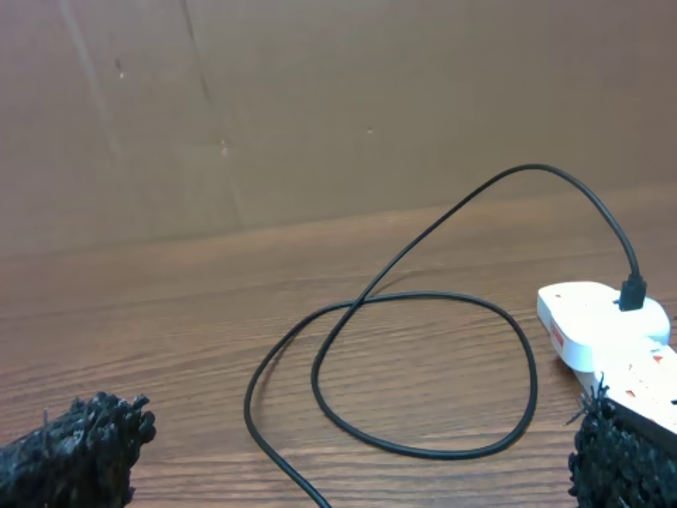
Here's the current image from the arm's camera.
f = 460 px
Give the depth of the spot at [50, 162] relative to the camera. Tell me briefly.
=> The spot at [50, 162] has a depth from the camera of 0.629 m.
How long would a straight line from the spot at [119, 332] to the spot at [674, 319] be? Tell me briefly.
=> The Euclidean distance from the spot at [119, 332] to the spot at [674, 319] measures 0.513 m.
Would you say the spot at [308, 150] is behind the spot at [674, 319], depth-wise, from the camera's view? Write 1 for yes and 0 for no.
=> 1
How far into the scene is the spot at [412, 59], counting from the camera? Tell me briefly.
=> Along the camera's viewing axis, the spot at [412, 59] is 0.546 m out.
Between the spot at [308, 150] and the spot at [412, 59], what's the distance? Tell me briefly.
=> The straight-line distance between the spot at [308, 150] and the spot at [412, 59] is 0.172 m.
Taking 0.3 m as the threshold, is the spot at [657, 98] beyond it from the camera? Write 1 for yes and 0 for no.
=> 1
